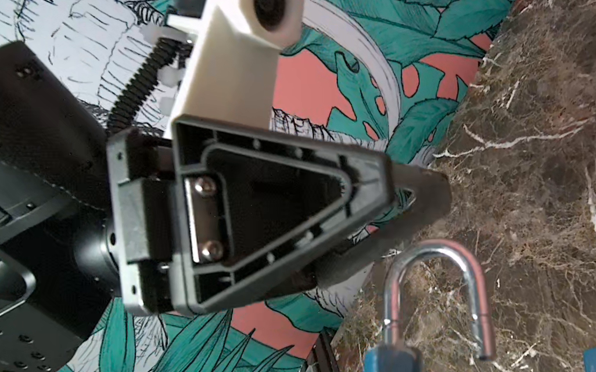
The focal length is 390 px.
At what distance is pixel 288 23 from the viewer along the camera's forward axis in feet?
0.641

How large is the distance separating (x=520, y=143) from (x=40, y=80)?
1.410 feet

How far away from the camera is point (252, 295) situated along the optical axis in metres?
0.142

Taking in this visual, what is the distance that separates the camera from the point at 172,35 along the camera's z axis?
0.218 m

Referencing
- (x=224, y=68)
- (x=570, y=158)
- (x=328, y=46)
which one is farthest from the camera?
(x=328, y=46)

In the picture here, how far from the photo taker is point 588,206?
0.984 feet

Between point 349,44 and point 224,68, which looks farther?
point 349,44

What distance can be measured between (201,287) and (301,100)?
1.743 ft

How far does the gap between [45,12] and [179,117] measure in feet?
1.778

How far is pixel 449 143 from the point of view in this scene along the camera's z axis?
1.949ft

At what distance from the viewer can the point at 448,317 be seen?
405 mm

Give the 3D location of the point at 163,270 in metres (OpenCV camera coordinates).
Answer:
(-0.047, 0.030, 0.155)

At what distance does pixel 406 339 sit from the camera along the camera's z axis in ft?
1.505

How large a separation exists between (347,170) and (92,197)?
0.469ft

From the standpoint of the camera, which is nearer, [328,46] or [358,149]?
[358,149]

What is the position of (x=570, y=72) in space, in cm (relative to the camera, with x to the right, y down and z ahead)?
(30.5, -12.2, 40.3)

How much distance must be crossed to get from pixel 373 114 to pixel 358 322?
0.323 metres

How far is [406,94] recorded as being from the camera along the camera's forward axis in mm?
667

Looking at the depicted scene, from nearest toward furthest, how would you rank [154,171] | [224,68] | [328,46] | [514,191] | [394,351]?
1. [394,351]
2. [154,171]
3. [224,68]
4. [514,191]
5. [328,46]

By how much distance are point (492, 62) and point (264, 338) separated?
579mm

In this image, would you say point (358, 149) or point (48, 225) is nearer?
point (358, 149)

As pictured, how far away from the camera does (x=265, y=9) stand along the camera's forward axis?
18.8 centimetres

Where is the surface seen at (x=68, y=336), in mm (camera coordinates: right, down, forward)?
(-119, 78, 234)
